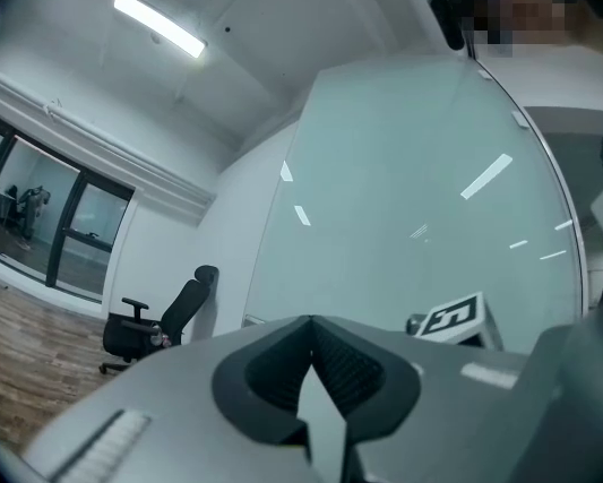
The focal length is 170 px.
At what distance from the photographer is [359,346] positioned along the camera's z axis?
0.067m

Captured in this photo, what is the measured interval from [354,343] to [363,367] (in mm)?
12

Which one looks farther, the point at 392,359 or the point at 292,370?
the point at 292,370

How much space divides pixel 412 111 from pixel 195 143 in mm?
2773

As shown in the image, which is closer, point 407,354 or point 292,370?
point 407,354

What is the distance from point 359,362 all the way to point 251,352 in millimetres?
46

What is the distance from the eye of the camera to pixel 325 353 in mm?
90

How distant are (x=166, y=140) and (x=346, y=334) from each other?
287.5 cm

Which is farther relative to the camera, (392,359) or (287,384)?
(287,384)

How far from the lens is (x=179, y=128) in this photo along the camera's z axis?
186.3 centimetres

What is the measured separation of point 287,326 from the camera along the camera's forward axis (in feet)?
0.306

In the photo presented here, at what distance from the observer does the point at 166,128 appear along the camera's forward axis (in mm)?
1740

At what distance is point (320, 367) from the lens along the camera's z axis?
93mm

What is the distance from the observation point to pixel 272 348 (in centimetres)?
7.0

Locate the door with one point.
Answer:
(427, 195)

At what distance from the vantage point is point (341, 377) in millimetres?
75

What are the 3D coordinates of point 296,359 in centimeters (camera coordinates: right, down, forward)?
(-0.3, 6.8, 8.7)

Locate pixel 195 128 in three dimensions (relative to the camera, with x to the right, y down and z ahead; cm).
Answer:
(-160.6, -165.8, 203.3)
